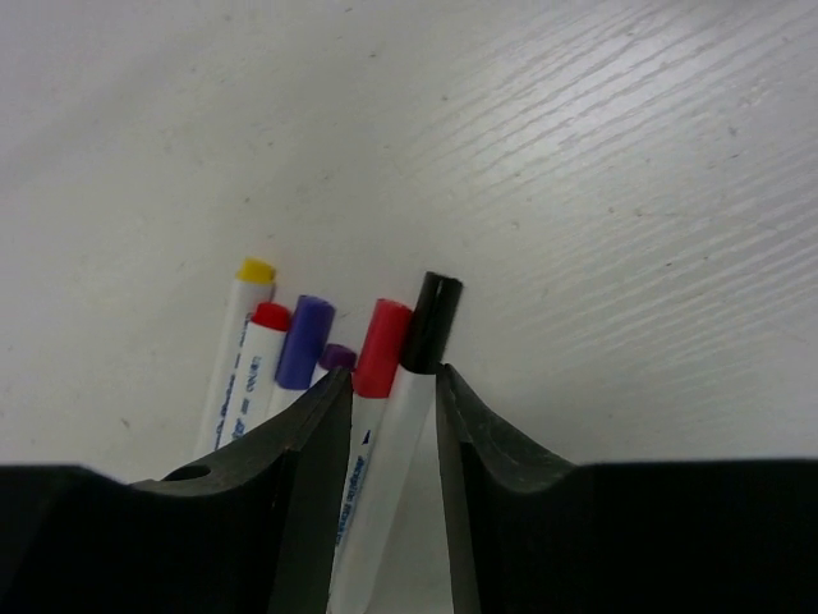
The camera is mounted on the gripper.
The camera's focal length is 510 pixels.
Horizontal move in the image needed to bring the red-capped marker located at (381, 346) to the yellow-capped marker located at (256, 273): left.
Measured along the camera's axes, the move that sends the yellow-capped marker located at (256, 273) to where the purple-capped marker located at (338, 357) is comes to 3 cm to the right, 3 cm down and 1 cm back.
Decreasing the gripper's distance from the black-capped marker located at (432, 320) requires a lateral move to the right.
